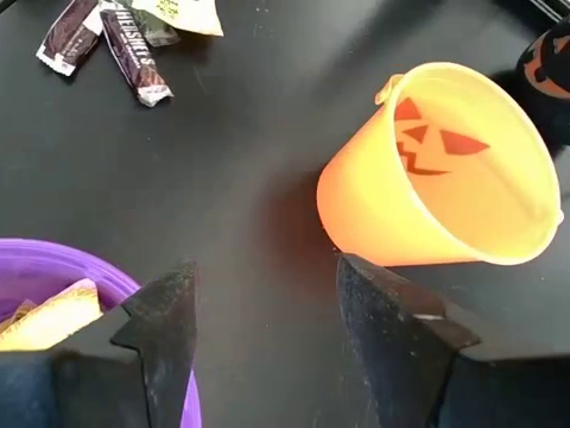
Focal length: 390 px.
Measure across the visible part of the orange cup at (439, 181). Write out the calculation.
Actual size ≈ 13.9 cm
Edges: (438, 63), (440, 262)
Size in the image = √((440 − 438)² + (262 − 63)²) = 199 px
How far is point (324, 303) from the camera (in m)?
0.313
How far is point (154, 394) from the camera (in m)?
0.067
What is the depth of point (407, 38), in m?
0.453
